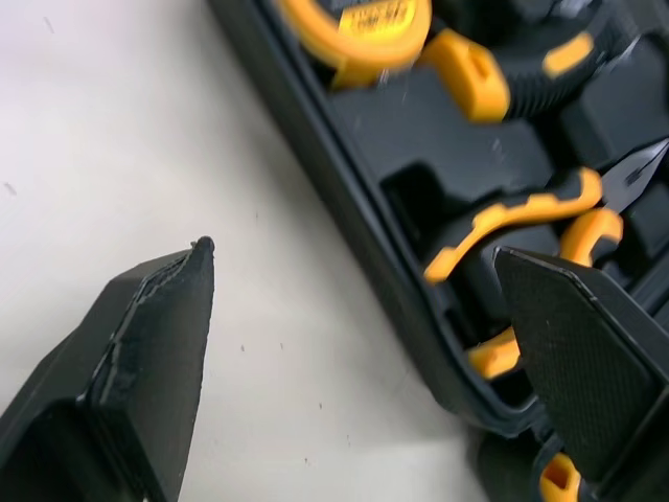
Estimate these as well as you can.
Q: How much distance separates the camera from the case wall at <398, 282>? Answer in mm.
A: 121 mm from the camera.
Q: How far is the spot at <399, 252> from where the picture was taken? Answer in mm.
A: It's 119 mm away.
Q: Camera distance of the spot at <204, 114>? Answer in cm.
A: Looks like 14.7 cm.
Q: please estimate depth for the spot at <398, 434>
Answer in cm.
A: The spot at <398, 434> sits about 14.7 cm away.
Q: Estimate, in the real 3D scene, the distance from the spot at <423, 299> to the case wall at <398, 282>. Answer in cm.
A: approx 0.9 cm
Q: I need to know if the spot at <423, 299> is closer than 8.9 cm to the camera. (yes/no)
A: No.
